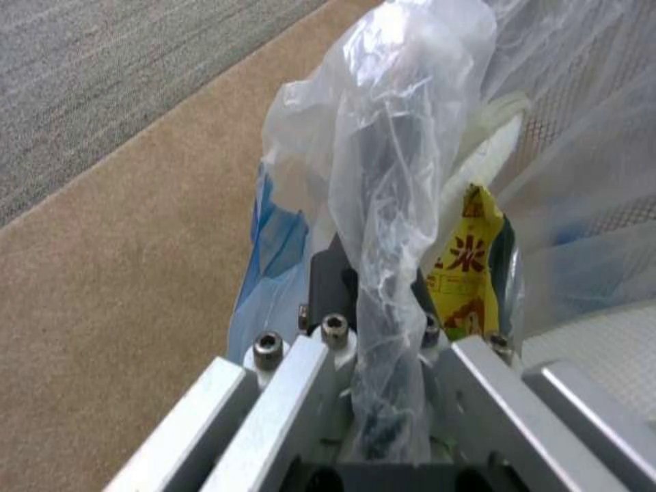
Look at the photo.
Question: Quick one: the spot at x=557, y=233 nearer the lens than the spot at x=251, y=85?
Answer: yes

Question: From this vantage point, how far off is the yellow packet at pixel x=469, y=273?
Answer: 0.154 m

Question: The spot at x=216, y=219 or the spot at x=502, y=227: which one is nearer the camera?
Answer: the spot at x=502, y=227

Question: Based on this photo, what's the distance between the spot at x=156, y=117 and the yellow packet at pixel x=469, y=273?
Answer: 0.552 m

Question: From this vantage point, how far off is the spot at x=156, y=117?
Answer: 0.545 m

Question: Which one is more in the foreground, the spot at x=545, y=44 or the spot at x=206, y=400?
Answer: the spot at x=206, y=400

